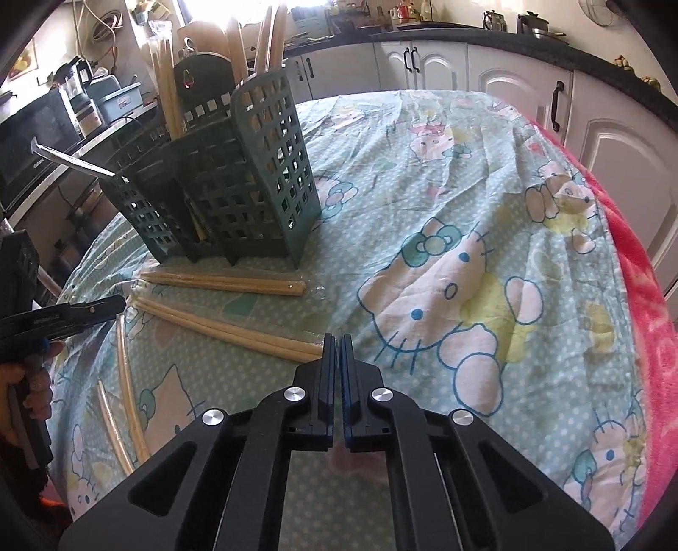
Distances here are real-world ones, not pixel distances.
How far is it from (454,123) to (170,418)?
42.6 centimetres

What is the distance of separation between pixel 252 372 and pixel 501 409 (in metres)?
0.132

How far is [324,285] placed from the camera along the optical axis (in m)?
0.162

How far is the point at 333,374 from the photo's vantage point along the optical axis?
94mm

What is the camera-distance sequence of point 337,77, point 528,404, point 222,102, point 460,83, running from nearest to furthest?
point 528,404 → point 222,102 → point 460,83 → point 337,77

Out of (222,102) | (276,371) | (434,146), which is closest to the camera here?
(276,371)

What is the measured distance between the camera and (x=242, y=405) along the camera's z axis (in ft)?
0.404

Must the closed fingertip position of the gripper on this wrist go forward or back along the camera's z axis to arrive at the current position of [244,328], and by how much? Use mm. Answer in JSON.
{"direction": "forward", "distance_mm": 24}

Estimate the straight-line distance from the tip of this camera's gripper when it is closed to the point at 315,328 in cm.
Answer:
2.2

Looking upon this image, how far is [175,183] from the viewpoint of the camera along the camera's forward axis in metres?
0.144

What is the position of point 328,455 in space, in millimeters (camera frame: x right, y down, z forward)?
(-4, 82, 101)

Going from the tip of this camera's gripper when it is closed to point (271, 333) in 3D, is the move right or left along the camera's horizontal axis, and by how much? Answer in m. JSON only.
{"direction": "left", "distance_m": 0.040}

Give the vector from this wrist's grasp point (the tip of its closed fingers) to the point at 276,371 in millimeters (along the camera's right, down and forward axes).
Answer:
(-34, 14, 4)

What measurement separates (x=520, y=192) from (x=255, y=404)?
0.798ft

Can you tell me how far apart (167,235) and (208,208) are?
7.6cm

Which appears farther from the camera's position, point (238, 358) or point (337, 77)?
point (337, 77)

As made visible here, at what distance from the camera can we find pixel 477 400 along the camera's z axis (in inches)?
3.95

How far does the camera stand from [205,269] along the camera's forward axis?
20.0 centimetres

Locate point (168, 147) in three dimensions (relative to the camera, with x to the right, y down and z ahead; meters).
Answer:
(-0.101, -0.078, 0.116)

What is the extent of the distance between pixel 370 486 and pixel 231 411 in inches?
3.25

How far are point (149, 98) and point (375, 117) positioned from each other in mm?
1560

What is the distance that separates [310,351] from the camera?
0.437 feet

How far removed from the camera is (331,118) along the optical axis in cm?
35.7

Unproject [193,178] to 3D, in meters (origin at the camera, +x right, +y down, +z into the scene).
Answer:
(-0.089, -0.062, 0.135)

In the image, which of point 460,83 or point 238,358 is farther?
point 460,83

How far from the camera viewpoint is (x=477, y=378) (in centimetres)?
10.7
